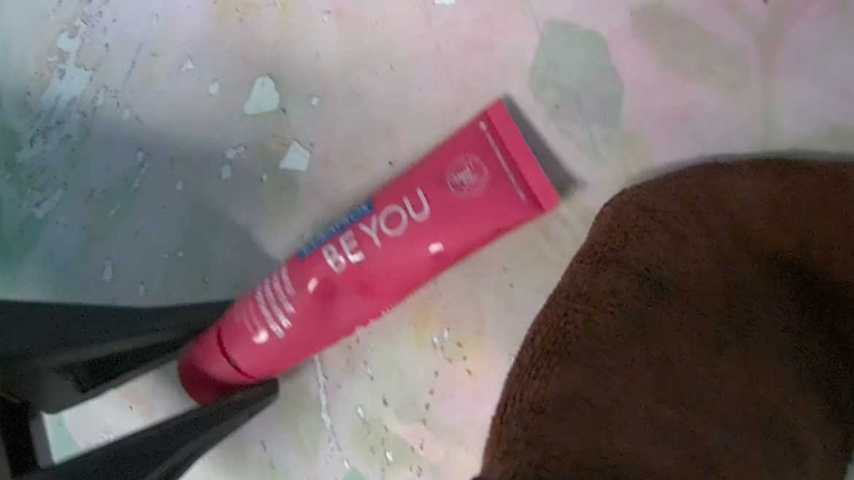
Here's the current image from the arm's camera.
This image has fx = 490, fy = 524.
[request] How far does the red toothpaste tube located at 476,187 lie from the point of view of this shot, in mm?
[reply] It's roughly 172 millimetres from the lens.
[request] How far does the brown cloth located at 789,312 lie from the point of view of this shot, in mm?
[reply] It's roughly 131 millimetres from the lens.
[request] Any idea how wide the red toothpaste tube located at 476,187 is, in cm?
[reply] Maybe 3.5 centimetres.
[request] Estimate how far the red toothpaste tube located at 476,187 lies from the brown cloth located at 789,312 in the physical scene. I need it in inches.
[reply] Just about 3.9 inches.
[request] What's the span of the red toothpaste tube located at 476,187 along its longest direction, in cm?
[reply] Roughly 15.4 centimetres.
